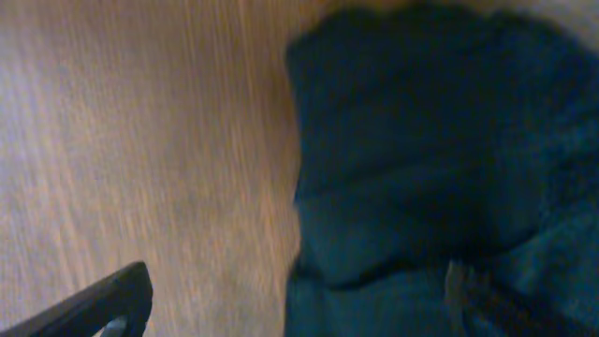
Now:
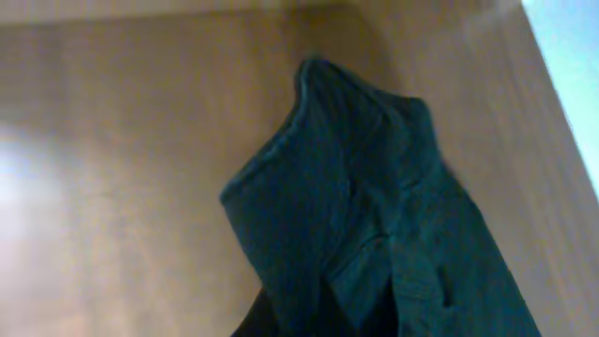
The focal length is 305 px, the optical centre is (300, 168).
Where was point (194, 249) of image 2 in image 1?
[166, 239]
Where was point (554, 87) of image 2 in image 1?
out of view
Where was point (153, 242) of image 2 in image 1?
[78, 217]
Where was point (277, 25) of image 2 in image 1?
out of view
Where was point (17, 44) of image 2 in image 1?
out of view
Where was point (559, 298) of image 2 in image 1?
out of view
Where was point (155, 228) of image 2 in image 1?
[88, 189]
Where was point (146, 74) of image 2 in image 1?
out of view
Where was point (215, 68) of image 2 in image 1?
out of view
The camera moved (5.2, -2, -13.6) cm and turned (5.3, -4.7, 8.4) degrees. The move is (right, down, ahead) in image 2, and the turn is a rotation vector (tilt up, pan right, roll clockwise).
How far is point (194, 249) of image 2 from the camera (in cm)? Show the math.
Match in image 1: (166, 239)
Lens distortion: small
Corrected for the turn = (166, 239) rotated by (-5.3, 4.7, -8.4) degrees = (205, 284)
Shift in y = 284 - 249 = 35 px
Pixels from centre = 284 - 168 = 116 px
Depth = (focal length * move down - pixels from centre * move ahead) / shift = (305 * (-2) - 116 * (-13.6)) / 35 = (-610 - (-1577.6)) / 35 = 967.6 / 35 = 27.6 cm
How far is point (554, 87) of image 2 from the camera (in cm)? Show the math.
Match in image 1: out of view, so can't triangulate
Depth: about 47.5 cm
